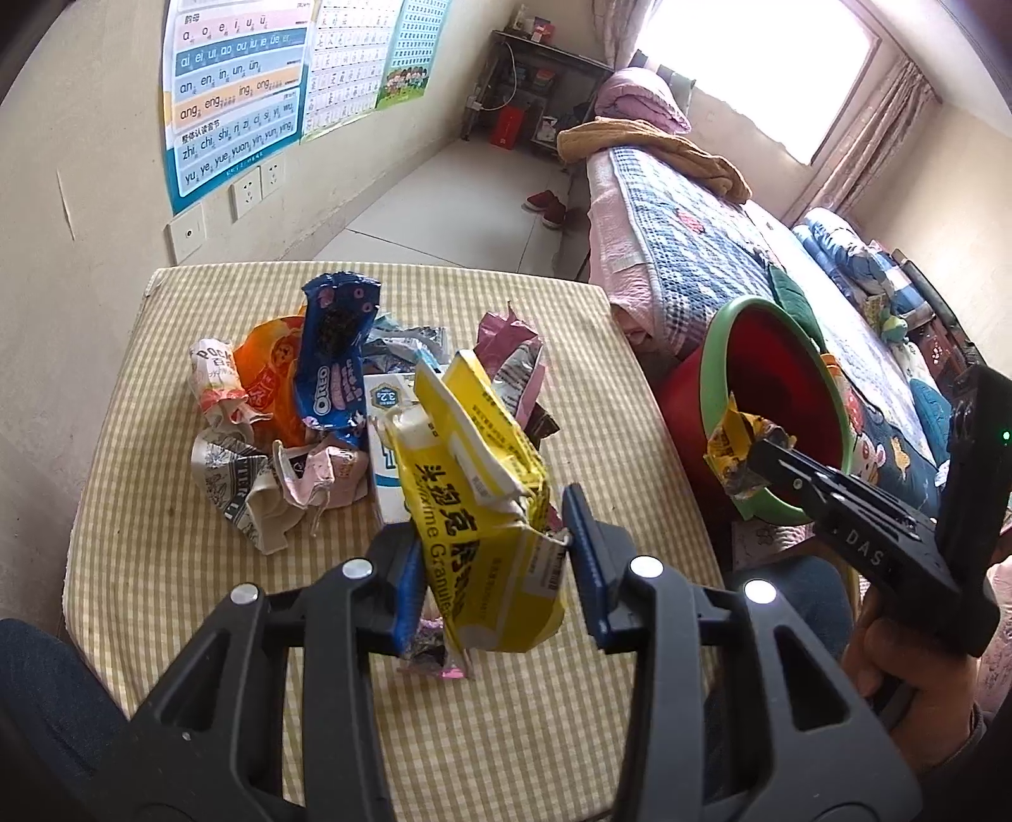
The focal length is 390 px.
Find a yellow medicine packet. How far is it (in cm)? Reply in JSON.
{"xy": [472, 475], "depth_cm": 9.8}
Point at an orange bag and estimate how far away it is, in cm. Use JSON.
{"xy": [269, 355], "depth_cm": 24.7}
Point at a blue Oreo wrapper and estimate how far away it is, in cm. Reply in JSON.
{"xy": [342, 301], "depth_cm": 24.8}
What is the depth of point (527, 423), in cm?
27.4
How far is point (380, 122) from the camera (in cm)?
98.8
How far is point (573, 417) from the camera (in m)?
0.350
